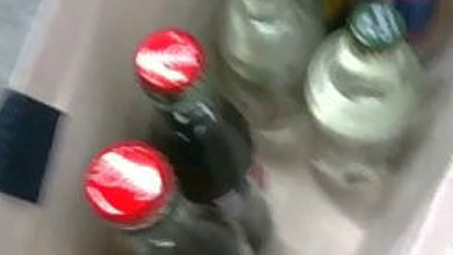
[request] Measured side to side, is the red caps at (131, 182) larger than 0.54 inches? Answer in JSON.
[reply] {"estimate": true}
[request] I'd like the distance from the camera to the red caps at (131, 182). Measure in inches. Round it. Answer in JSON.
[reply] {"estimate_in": 9}
